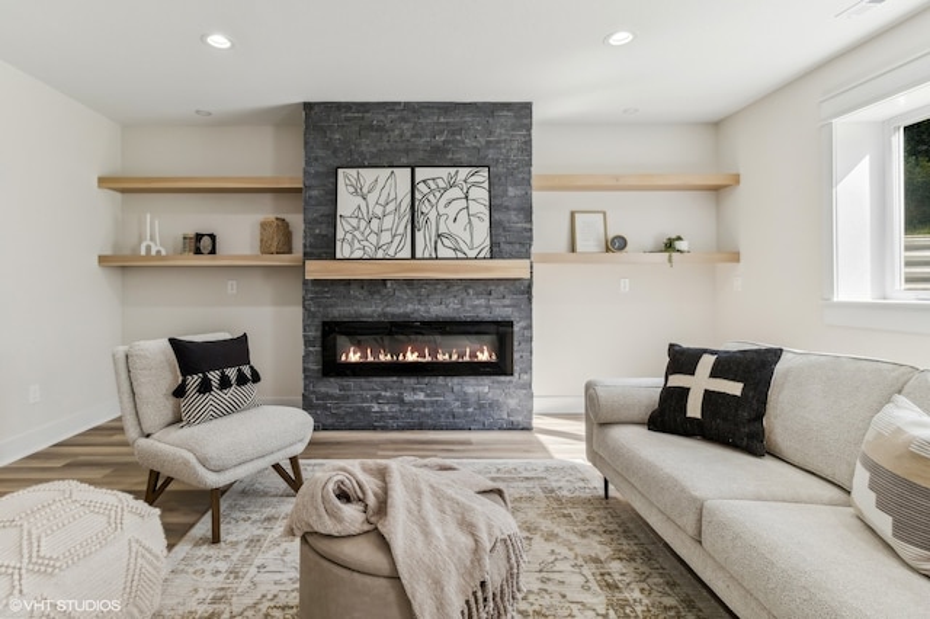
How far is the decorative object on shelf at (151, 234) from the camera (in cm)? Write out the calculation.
Endpoints: (149, 213), (150, 255)
Real size ≈ 35.9 cm
Apparent size = √((150 - 149)² + (255 - 213)²) = 42 px
Focal length ≈ 470 px
Distance = focal length · real size / apparent size = 470 · 35.9 / 42 = 401.7 cm
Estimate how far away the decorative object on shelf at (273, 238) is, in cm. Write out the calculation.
Endpoints: (275, 216), (275, 254)
Real size ≈ 32.1 cm
Apparent size = 254 - 216 = 38 px
Distance = focal length · real size / apparent size = 470 · 32.1 / 38 = 397.0 cm
